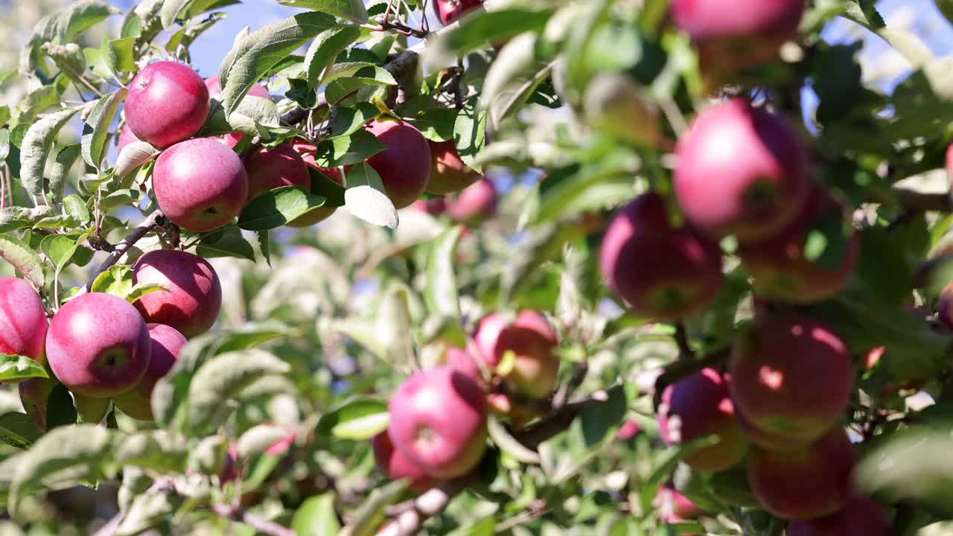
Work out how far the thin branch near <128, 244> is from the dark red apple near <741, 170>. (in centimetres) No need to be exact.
My estimate is 54 cm.
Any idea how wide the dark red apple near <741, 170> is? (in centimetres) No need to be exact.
About 7 cm across.
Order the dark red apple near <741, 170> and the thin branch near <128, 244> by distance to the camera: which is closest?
The dark red apple is closest.
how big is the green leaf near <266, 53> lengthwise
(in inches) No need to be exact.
close to 4 in
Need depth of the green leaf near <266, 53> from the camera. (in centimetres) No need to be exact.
Estimated at 88 cm.
